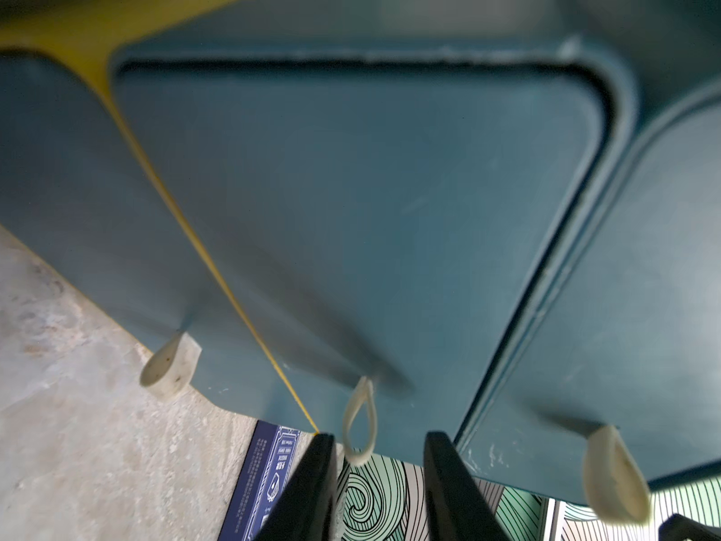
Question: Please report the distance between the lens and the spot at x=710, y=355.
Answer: 6 centimeters

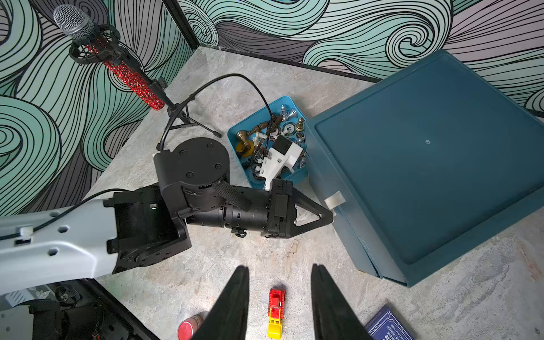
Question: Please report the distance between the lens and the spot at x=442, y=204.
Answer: 18 centimeters

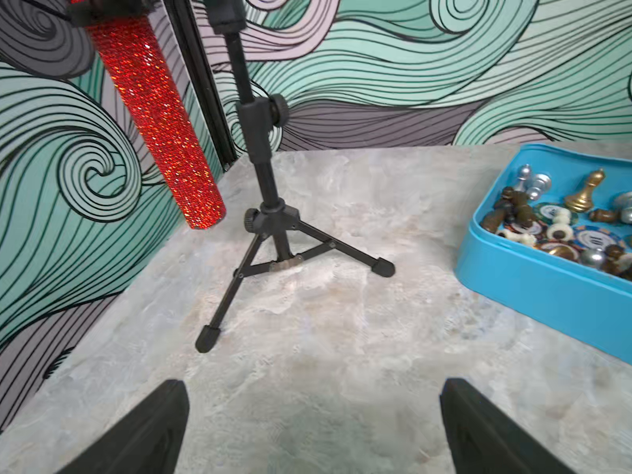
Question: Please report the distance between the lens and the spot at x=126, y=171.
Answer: 36 centimeters

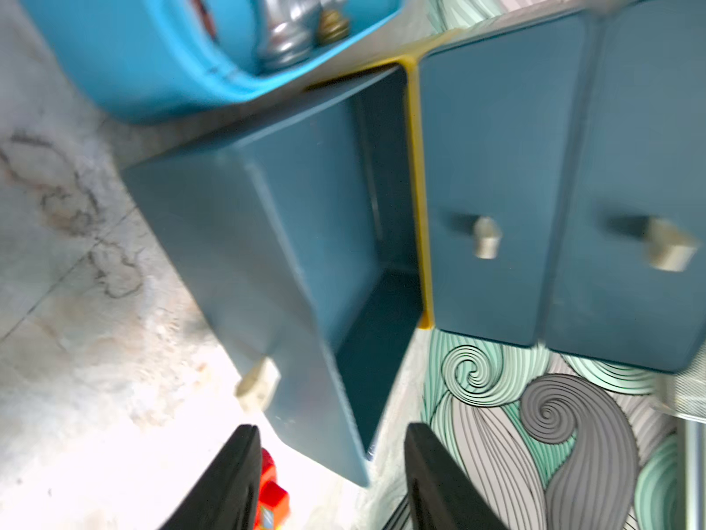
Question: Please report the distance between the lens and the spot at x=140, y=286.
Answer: 11 centimeters

